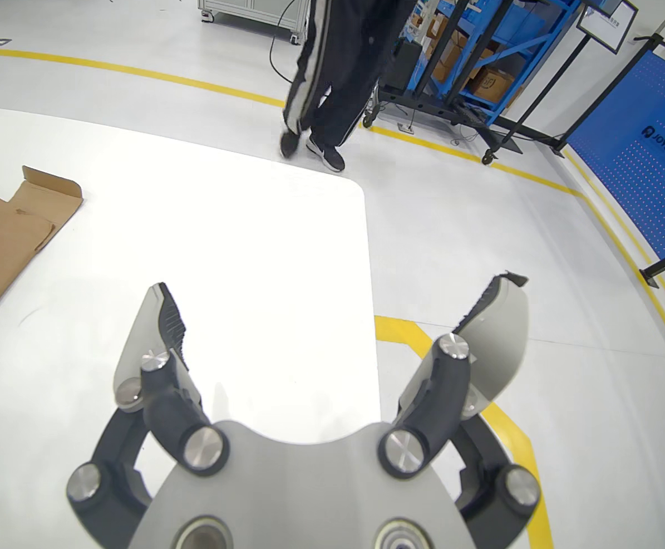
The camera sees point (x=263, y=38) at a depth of 2.4 m.
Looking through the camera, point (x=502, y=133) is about 2.5 m away.
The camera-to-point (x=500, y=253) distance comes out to 1.5 m.
